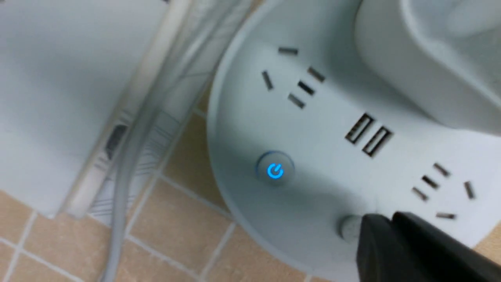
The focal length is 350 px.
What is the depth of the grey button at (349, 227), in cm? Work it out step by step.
True size ≈ 1.2 cm
Opposite edges: (347, 242), (352, 215)
Size in the image = √((352 − 347)² + (242 − 215)²) = 27 px
Depth = focal length × true size ÷ size in the image = 350 × 1.2 ÷ 27 = 15.6 cm
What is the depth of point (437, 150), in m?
0.148
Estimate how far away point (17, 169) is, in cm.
15.1
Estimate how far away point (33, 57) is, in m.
0.143
